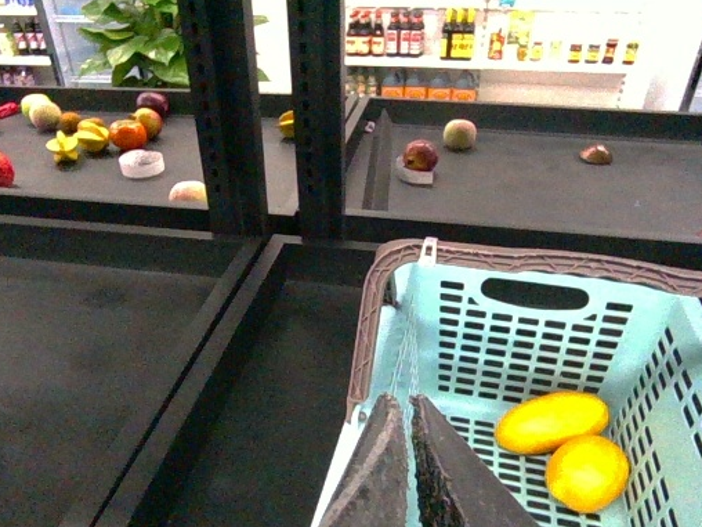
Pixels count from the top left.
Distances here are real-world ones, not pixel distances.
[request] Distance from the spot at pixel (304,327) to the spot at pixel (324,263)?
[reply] about 12.6 centimetres
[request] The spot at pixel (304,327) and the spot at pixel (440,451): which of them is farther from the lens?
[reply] the spot at pixel (304,327)
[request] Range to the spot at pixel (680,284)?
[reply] about 34.2 centimetres
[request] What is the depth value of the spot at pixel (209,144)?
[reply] about 82.1 centimetres
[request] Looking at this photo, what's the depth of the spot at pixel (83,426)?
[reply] about 62.2 centimetres
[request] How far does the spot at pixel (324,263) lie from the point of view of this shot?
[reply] about 87.1 centimetres
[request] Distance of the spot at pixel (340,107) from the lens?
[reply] about 80.0 centimetres
